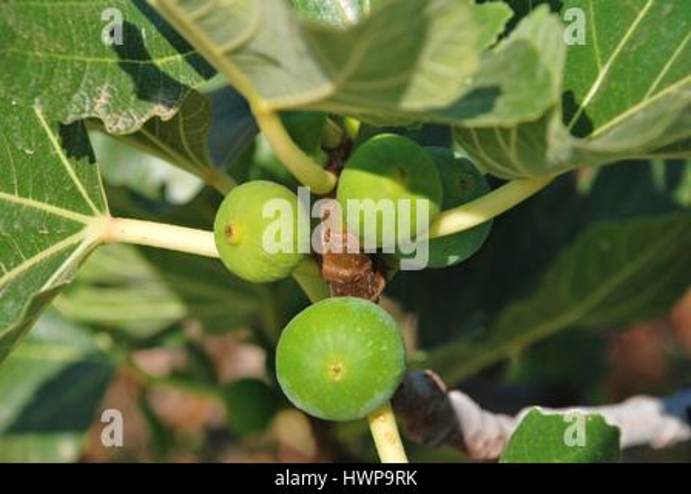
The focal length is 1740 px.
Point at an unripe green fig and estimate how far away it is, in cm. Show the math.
Location: (340, 358)
Edges: (279, 383), (400, 335)
Span in the image = sqrt((400 - 279)^2 + (383 - 335)^2) = 130 px
Real span: about 3.8 cm
Distance from the camera = focal length * real span / span in the image = 1740 * 3.8 / 130 = 50.9 cm
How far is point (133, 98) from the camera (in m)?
0.544
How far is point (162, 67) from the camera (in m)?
0.545
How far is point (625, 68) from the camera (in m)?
0.540
